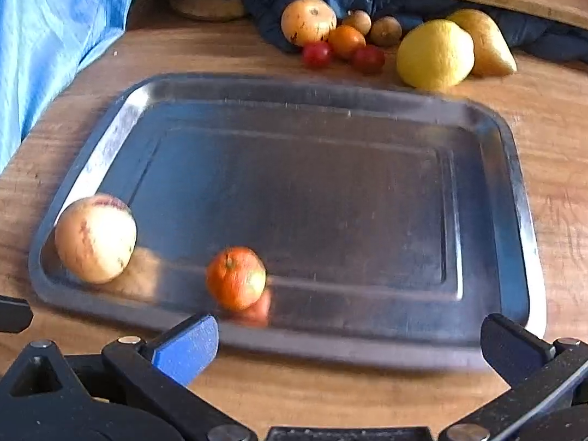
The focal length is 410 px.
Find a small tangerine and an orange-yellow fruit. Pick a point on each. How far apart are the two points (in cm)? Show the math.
Small tangerine: at (234, 276), depth ≈ 19.0 cm
Orange-yellow fruit: at (309, 21), depth ≈ 31.0 cm
Difference across the image ≈ 19.3 cm
Depth difference = 31.0 - 19.0 = 12.0 cm
Distance = sqrt(difference across the image^2 + depth difference^2) = sqrt(19.3^2 + 12.0^2) = 22.7 cm
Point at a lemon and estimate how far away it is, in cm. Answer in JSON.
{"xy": [434, 53], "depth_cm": 28.0}
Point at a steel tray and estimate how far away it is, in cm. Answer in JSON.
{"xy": [518, 225], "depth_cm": 22.7}
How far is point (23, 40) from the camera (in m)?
0.247
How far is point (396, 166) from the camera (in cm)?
26.5
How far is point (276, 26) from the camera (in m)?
0.345
